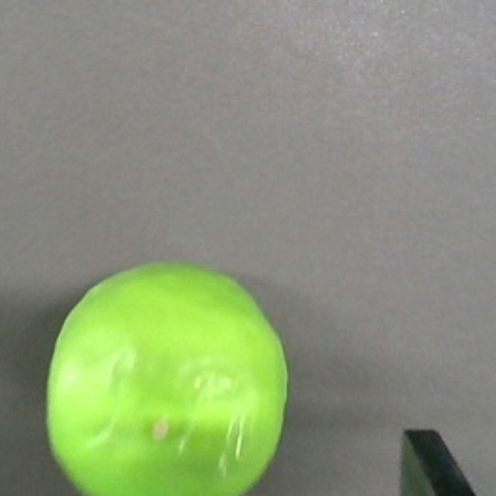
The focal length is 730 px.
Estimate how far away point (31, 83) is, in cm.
26.1
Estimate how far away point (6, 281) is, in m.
0.264
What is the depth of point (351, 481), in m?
0.268
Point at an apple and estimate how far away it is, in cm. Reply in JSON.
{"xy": [166, 391], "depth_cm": 19.0}
